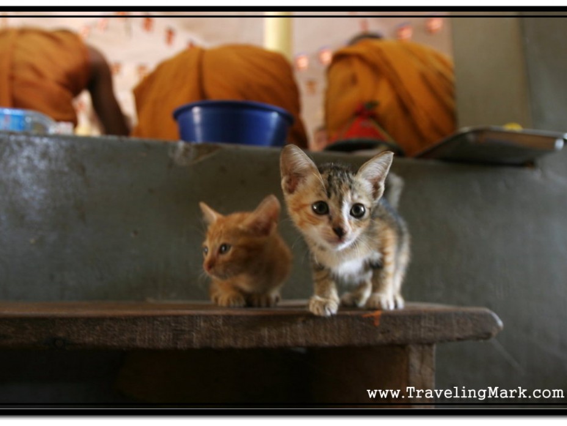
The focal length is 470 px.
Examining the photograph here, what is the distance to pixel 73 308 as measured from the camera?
0.65 m

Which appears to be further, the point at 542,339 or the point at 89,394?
the point at 542,339

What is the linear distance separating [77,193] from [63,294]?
195 mm

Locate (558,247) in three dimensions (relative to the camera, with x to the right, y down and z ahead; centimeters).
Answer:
(61, 8, 104)

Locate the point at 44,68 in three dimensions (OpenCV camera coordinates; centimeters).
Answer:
(-60, -36, 117)

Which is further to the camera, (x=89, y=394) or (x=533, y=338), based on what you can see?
(x=533, y=338)

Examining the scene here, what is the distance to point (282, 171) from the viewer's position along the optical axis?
458mm

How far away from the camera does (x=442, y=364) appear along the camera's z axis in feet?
3.41

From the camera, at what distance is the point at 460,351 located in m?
1.05

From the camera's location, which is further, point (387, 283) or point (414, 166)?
point (414, 166)

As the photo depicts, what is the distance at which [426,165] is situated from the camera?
1.04 m

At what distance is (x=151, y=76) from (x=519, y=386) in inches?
42.8

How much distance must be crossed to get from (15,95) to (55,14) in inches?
19.7

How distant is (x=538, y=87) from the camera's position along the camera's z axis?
1.08 meters

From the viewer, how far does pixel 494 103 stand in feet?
3.70

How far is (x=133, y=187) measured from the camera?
36.6 inches

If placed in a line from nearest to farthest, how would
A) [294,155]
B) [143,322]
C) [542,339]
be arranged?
1. [294,155]
2. [143,322]
3. [542,339]

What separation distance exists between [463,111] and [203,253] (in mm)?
866

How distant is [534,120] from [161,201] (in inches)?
33.0

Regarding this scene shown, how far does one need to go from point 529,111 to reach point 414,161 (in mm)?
293

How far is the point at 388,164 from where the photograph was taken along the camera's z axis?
0.46 m

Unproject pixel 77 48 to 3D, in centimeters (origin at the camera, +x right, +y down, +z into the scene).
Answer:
(-54, -44, 125)

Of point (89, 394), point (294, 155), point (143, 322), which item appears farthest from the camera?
point (89, 394)
